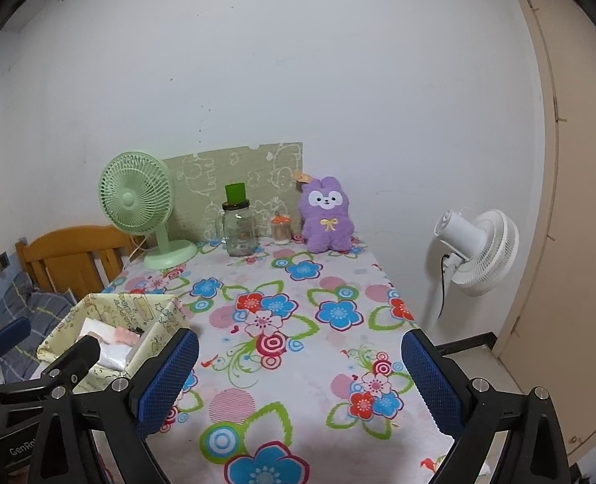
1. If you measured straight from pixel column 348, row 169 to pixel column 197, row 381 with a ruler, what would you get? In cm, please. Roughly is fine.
Just about 67 cm.
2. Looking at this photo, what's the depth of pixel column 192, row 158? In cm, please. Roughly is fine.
About 69 cm from the camera.
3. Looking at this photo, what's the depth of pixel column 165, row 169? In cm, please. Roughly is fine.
That's 51 cm.
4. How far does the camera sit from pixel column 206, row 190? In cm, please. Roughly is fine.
73 cm, roughly.
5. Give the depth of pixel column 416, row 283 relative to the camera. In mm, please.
That's 877 mm.
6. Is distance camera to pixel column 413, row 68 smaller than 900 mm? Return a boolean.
True
